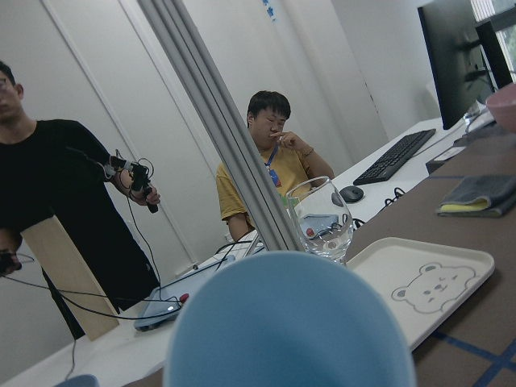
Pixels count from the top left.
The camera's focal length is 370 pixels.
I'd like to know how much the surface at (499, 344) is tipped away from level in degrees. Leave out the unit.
0
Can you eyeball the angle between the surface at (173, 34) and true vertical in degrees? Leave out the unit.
18
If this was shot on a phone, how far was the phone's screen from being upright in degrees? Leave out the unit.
11
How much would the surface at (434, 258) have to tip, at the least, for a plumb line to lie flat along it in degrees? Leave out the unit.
88
